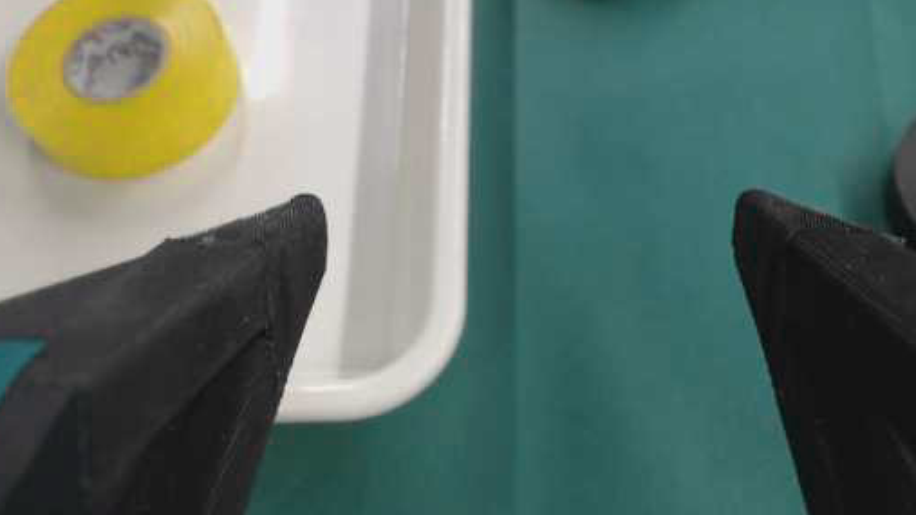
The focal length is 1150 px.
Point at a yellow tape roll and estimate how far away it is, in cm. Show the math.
Pixel: (121, 76)
Edge pixels: (19, 124), (223, 33)
Size in the image = sqrt((223 - 19)^2 + (124 - 33)^2) = 223 px
Actual size ≈ 7.3 cm
Distance = focal length * actual size / size in the image = 1150 * 7.3 / 223 = 37.6 cm
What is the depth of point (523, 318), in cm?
35.9
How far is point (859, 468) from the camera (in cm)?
12.6
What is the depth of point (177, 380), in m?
0.114
